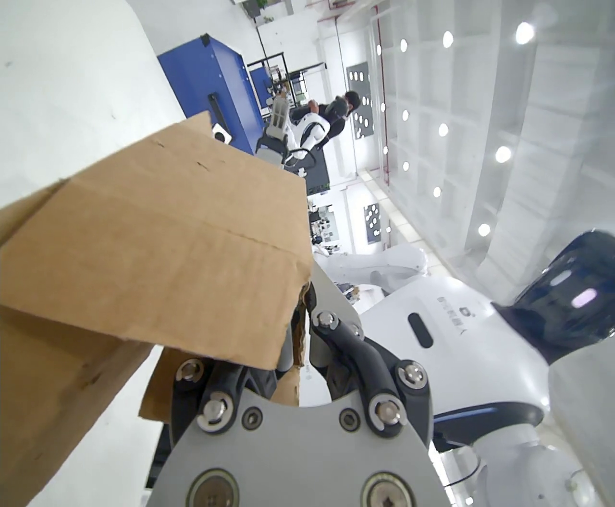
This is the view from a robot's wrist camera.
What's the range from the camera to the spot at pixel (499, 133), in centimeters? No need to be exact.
About 422 cm
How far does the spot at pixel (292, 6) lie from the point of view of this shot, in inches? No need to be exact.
About 187 in
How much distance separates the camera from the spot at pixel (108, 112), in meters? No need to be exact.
About 0.36 m
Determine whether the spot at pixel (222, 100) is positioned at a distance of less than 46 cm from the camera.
Nope
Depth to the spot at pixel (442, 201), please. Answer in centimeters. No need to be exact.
About 581 cm
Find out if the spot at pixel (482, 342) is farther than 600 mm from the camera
Nope
